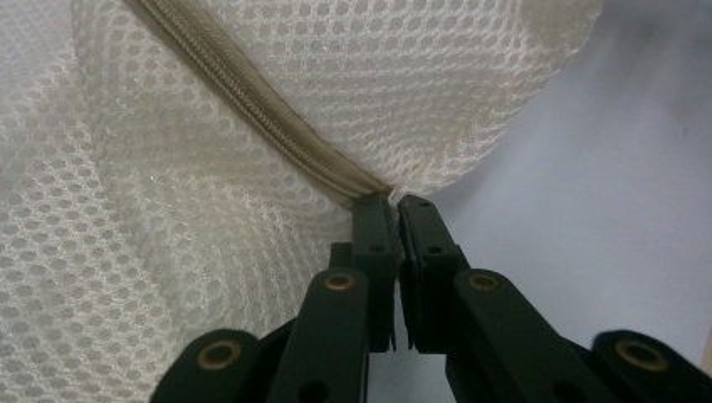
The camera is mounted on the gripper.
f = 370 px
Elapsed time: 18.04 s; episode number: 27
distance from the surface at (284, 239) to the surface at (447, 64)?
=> approx. 7.3cm
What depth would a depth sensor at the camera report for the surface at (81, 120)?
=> approx. 12.4cm
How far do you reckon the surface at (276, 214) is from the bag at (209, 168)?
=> approx. 2.6cm
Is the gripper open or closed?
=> Almost fully closed.
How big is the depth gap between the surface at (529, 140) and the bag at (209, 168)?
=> approx. 5.7cm
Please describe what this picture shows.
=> A dark gripper is positioned at the end of a beige zipper on white mesh fabric, which lies on a plain pale surface.
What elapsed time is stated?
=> 18.04 s
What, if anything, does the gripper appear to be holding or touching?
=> The end of the beige zipper on the mesh fabric.
